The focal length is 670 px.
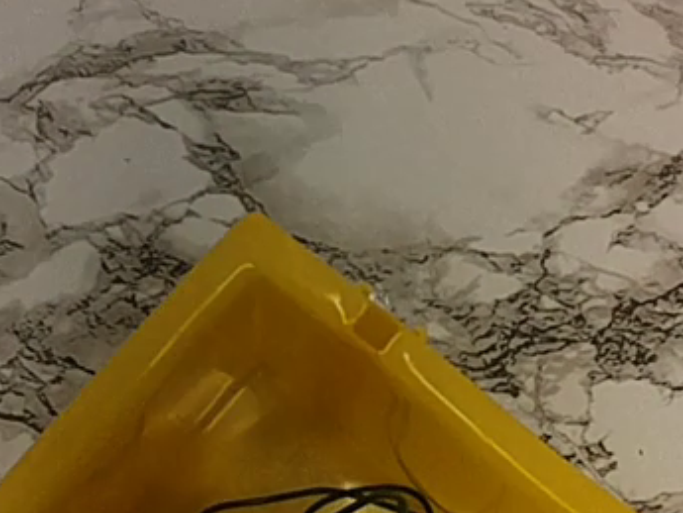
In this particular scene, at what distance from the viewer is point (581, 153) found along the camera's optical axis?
24.3 centimetres

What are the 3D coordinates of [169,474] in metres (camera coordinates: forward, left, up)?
(0.182, 0.050, -0.062)

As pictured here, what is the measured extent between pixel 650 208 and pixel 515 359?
0.283 feet

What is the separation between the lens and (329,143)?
9.14 inches

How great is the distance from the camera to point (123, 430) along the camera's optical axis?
120 millimetres

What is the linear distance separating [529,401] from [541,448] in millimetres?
86

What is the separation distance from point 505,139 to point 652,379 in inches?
4.01

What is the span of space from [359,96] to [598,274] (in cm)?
10.8

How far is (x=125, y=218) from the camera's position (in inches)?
8.41

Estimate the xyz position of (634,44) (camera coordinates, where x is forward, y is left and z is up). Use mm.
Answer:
(272, -130, 97)

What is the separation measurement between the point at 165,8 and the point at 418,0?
10.3cm

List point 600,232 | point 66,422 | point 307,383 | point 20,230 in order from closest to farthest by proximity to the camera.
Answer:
point 66,422
point 307,383
point 20,230
point 600,232

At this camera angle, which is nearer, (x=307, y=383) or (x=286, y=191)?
(x=307, y=383)

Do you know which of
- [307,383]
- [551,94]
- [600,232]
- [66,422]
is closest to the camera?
[66,422]

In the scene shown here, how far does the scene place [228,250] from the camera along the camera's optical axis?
0.130 meters

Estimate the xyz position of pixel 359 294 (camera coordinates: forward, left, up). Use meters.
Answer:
(0.129, -0.003, -0.007)

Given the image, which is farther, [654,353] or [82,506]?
[654,353]

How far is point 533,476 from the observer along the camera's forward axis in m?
0.119

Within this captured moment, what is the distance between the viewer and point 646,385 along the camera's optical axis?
210 millimetres

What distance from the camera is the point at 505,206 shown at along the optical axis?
0.755 ft

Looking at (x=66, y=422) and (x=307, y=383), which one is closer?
(x=66, y=422)

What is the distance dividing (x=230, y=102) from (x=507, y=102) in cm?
10.5

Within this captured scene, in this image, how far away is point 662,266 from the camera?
0.752 ft
